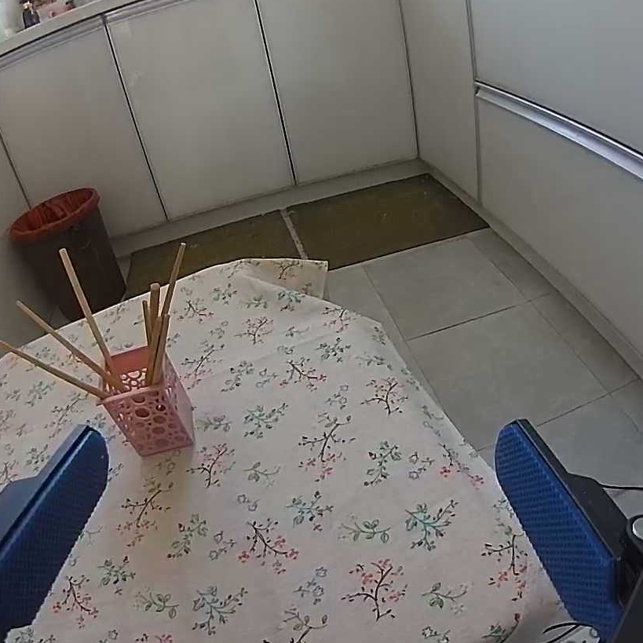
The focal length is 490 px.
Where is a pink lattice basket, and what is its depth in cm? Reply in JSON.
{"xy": [155, 416], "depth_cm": 47.6}
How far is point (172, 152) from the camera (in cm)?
130.0
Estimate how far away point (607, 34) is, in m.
0.523
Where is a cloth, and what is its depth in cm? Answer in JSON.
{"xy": [264, 590], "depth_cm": 36.1}
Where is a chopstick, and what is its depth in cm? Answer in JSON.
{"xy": [99, 392], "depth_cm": 44.6}
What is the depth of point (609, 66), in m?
0.549
